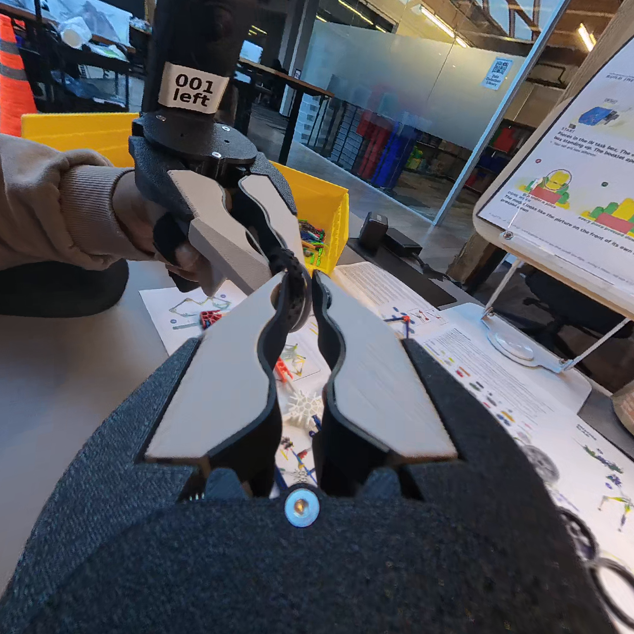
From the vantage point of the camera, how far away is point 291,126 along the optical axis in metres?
3.248

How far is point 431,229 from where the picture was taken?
3.879 m

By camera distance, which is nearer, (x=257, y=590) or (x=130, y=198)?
(x=257, y=590)

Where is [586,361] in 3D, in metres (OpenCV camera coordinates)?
(1.914, 0.300, 2.306)

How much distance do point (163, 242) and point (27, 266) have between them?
223mm

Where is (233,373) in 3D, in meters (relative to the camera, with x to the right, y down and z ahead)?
(-0.022, 0.014, 0.082)

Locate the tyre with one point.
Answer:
(294,296)

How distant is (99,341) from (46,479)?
4.85 inches

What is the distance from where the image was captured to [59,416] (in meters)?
0.224

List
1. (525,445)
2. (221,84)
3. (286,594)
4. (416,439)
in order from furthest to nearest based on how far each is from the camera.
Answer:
(525,445) > (221,84) > (416,439) > (286,594)

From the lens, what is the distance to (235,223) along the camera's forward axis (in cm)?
16.1

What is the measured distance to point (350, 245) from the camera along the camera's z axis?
68.1 cm

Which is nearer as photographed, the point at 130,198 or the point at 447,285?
the point at 130,198

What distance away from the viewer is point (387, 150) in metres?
4.711

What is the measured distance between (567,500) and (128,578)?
0.410 meters

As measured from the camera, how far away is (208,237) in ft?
0.498

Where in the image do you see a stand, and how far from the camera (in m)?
(598, 175), 0.414 m

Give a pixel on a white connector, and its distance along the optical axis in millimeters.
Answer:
(304, 405), 292 millimeters

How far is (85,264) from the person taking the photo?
0.263 m

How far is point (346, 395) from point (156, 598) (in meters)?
0.049
